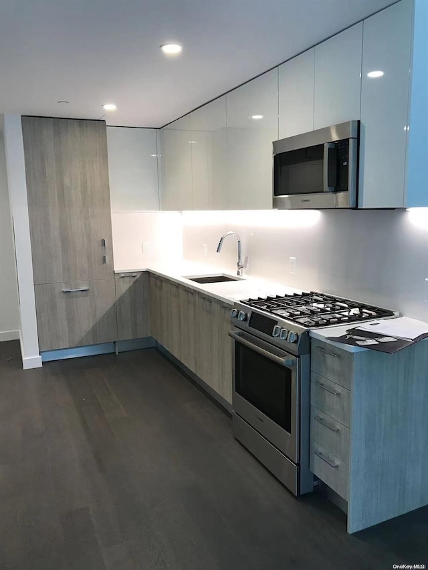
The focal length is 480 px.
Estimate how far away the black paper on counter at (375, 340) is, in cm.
215.2
